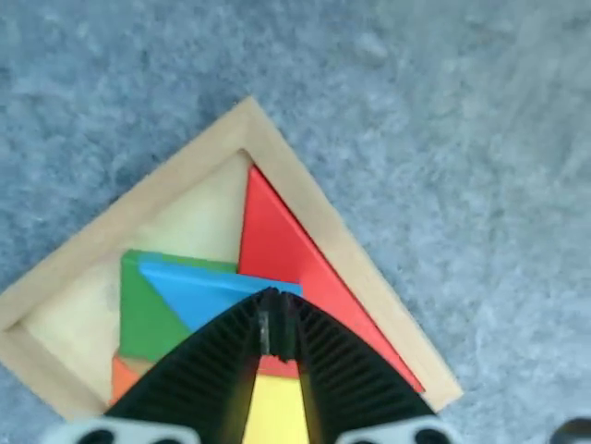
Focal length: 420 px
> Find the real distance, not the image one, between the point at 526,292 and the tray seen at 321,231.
around 0.074 meters
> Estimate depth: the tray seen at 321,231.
around 0.124 meters
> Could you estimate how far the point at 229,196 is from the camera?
around 0.125 meters
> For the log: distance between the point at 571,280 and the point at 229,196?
around 0.115 meters
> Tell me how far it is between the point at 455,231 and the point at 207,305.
around 0.082 meters
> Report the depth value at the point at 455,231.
around 0.132 meters
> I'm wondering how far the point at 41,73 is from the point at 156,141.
around 0.036 meters
